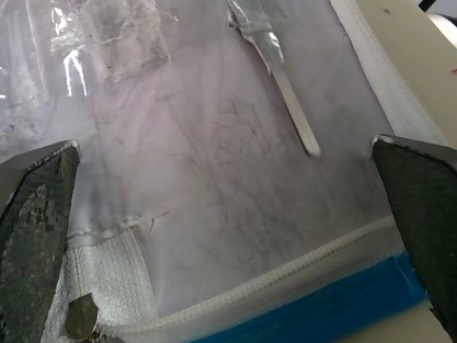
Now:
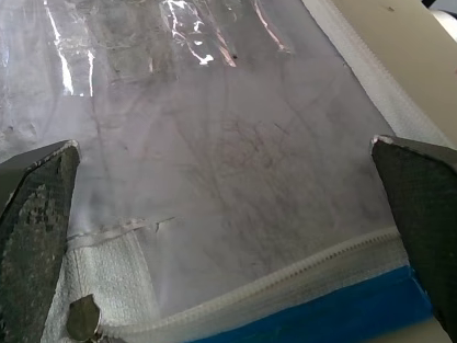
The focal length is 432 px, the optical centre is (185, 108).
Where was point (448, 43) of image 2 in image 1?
[445, 44]
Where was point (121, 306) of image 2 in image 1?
[119, 305]
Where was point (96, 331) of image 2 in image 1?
[95, 330]
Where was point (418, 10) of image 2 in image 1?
[414, 12]
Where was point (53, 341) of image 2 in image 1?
[51, 340]
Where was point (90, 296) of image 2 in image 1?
[89, 295]
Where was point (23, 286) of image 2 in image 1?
on the gripper
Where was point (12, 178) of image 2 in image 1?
on the gripper
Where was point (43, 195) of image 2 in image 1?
on the gripper
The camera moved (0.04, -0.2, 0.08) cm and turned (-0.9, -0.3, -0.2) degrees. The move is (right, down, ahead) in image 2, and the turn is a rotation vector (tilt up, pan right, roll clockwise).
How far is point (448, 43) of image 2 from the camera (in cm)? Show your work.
Same point in image 1: (445, 44)
Lens distortion: small
Without the rotation = (445, 44) rotated by (0.9, 0.3, 0.2) degrees = (449, 38)
Shift in y = 38 − 43 = -5 px, too small to triangulate
Depth ≈ 14.2 cm
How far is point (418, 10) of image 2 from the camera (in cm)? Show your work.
Same point in image 1: (414, 12)
Lens distortion: small
Without the rotation = (414, 12) rotated by (0.9, 0.3, 0.2) degrees = (418, 5)
Shift in y = 5 − 10 = -5 px, too small to triangulate
Depth ≈ 15.2 cm
